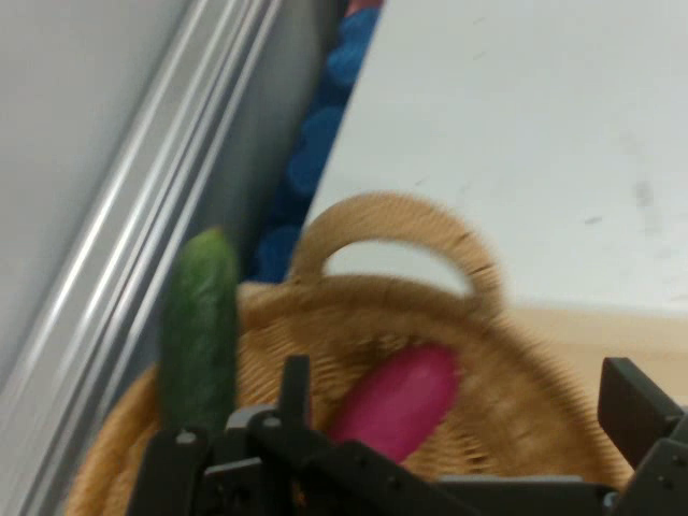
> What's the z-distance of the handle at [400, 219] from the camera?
29.4 cm
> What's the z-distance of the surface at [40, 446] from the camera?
46.7 cm
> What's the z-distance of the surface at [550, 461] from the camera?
32.5 cm
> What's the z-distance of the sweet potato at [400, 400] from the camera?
32.6 cm
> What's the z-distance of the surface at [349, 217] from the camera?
30.3 cm
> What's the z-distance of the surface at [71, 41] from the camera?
52.2 cm
